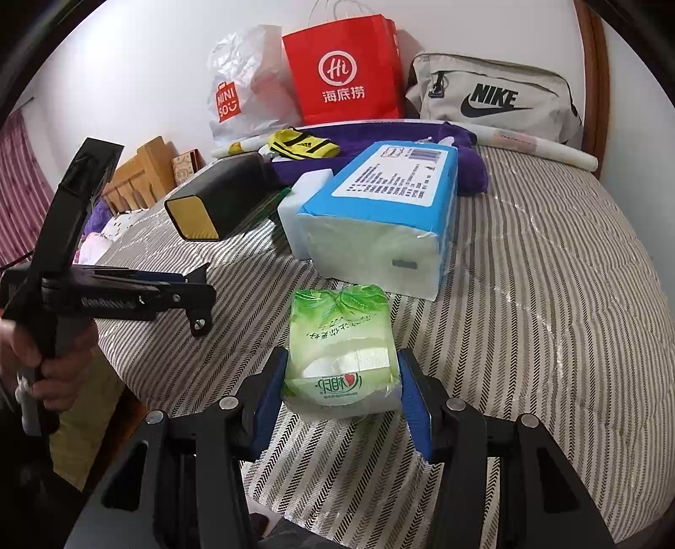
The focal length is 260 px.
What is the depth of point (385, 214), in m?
0.14
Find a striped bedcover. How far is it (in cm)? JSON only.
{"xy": [549, 317], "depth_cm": 14.0}
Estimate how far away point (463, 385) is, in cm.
12.7
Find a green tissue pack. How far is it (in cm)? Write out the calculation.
Location: (343, 365)
Edges: (289, 356), (395, 347)
Span in the image = sqrt((395 - 289)^2 + (356 - 347)^2) = 106 px
Actual span ≈ 4.7 cm
Distance = focal length * actual span / span in the image = 260 * 4.7 / 106 = 11.5 cm
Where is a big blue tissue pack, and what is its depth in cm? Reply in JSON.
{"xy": [380, 224], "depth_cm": 13.7}
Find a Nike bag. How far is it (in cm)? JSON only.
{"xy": [455, 88], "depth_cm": 34.3}
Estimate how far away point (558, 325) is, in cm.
13.4
